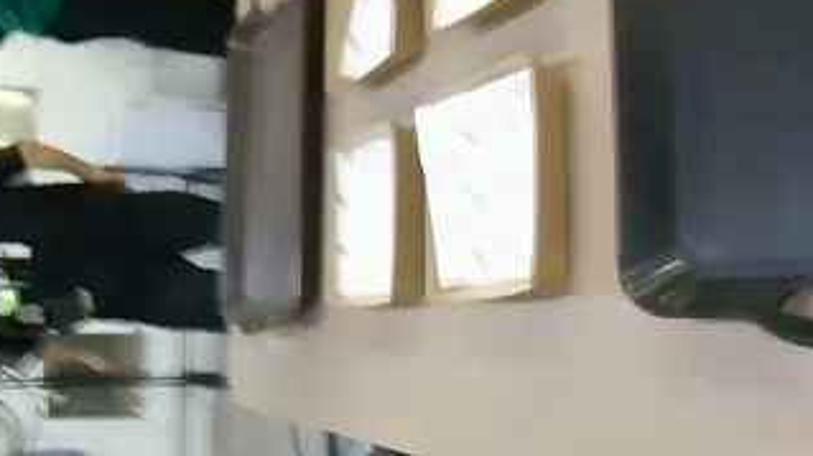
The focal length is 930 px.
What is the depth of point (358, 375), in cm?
82.8
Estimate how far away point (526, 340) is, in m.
0.587
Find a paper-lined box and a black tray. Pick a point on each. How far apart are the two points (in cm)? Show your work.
Paper-lined box: pixel (490, 138), depth: about 59.3 cm
Black tray: pixel (273, 49), depth: about 103.2 cm
Offset in the image plane: about 27.2 cm
Depth offset = 103.2 - 59.3 = 43.9 cm
Total distance = sqrt(offset in the image plane^2 + depth offset^2) = sqrt(27.2^2 + 43.9^2) = 51.6 cm
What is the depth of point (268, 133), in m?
1.050
